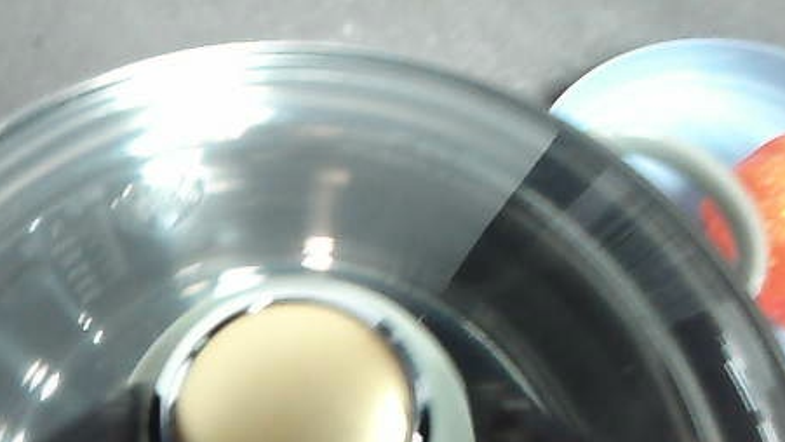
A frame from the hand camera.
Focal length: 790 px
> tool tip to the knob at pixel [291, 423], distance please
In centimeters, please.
1.0
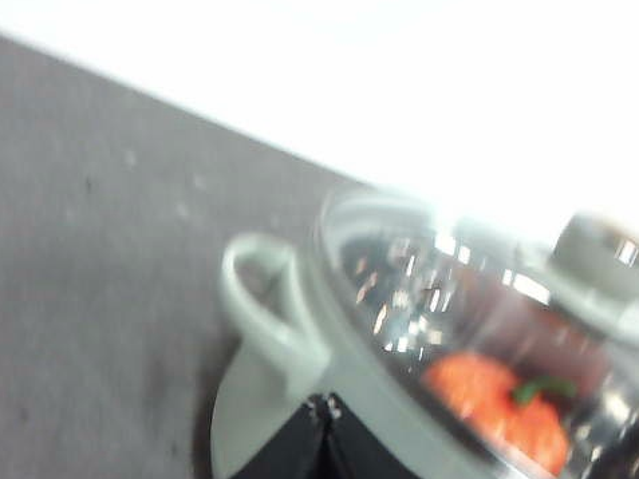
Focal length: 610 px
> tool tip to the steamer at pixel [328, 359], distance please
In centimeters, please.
8.8
